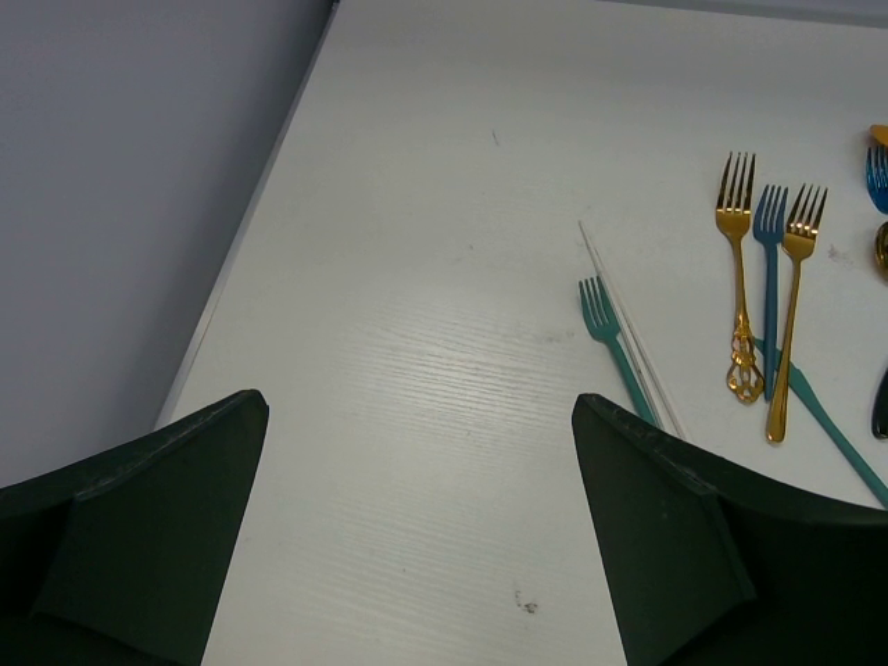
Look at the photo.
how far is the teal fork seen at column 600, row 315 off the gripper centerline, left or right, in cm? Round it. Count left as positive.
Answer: -13
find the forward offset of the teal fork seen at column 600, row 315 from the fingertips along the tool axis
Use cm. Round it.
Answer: 20
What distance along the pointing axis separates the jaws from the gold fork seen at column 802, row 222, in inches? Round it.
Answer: 10
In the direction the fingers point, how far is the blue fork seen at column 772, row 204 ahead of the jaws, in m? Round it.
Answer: 0.28
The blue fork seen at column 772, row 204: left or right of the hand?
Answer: right
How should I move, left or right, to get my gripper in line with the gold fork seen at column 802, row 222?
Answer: right
